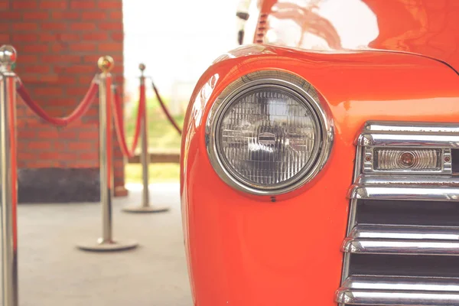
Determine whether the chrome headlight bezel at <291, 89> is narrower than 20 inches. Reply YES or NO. YES
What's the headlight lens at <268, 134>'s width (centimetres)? 19.8
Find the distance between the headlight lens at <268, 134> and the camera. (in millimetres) 1704
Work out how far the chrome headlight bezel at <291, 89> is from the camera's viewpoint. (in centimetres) 170.6
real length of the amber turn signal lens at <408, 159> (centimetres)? 10.8
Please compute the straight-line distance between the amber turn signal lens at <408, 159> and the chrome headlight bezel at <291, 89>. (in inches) 8.8
